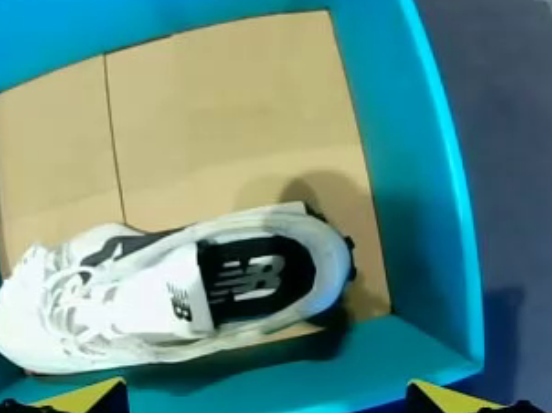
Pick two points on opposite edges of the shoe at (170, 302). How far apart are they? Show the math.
True span: about 8.0 cm
Edges: (162, 233), (178, 360)
Span in the image = sqrt((178 - 162)^2 + (360 - 233)^2) = 128 px
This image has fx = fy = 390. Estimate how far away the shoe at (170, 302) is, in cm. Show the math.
Depth = focal length * true span / span in the image = 390 * 8.0 / 128 = 24.4 cm
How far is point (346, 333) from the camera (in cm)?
29.8
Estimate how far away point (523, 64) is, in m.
0.32
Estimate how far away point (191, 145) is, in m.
0.31
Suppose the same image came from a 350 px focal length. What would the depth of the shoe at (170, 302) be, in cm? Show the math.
Depth = focal length * true span / span in the image = 350 * 8.0 / 128 = 21.9 cm
